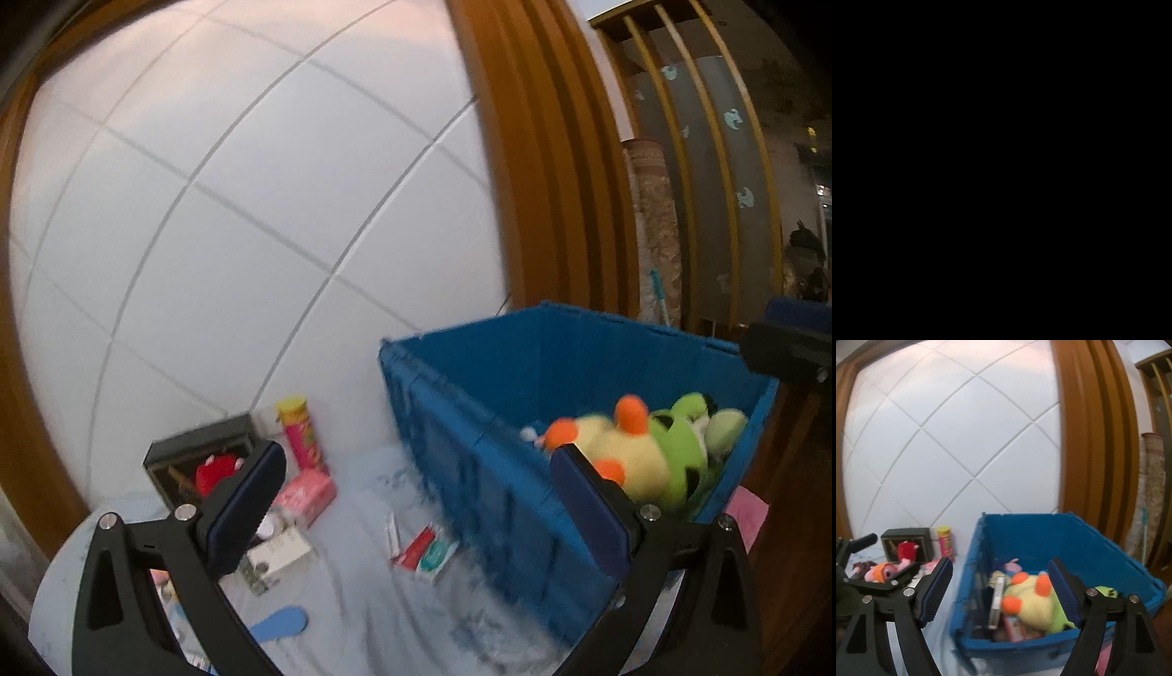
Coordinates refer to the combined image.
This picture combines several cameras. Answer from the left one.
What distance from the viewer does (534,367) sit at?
733 mm

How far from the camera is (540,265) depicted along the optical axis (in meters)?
0.733

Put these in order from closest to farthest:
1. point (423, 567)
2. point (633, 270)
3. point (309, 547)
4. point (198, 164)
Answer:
point (423, 567), point (309, 547), point (198, 164), point (633, 270)

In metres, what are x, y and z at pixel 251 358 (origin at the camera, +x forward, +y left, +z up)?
(0.666, 0.371, -0.016)

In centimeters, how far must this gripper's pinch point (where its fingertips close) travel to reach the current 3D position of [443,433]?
21.6

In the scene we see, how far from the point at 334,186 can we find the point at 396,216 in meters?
0.162

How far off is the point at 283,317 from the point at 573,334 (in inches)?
24.84

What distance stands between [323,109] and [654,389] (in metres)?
0.904

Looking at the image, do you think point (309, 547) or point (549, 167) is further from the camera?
point (549, 167)

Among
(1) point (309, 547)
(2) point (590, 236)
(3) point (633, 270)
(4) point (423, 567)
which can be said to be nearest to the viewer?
(4) point (423, 567)

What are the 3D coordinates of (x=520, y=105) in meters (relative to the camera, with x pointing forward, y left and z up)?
(0.609, -0.274, 0.632)

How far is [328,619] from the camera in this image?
0.335 metres

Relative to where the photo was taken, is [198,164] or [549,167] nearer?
[198,164]

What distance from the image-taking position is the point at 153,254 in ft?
1.713

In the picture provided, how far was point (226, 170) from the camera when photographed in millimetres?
539

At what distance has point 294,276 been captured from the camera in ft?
2.159

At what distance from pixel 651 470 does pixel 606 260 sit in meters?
0.720

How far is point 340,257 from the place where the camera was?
0.683 m

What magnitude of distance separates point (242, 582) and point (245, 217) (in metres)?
0.728

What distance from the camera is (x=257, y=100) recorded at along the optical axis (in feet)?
1.661

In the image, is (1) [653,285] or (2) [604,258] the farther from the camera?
(1) [653,285]

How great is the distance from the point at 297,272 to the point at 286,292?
0.049 meters

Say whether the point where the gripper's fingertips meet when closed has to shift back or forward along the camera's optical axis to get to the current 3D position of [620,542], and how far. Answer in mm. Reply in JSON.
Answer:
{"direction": "back", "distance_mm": 73}

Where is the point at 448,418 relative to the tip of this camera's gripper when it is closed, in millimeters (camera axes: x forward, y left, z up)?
(196, -36, -35)

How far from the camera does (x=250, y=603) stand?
352mm

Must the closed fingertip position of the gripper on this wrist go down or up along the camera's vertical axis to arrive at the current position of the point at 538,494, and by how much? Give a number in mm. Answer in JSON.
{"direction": "down", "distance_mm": 66}

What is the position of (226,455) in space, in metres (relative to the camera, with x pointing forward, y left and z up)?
(0.545, 0.380, -0.211)
